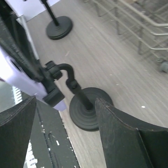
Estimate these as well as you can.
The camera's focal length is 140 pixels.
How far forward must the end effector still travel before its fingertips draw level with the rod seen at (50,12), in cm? 40.3 cm
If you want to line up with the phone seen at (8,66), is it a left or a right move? left
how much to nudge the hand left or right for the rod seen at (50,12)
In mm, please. 57 mm to the left
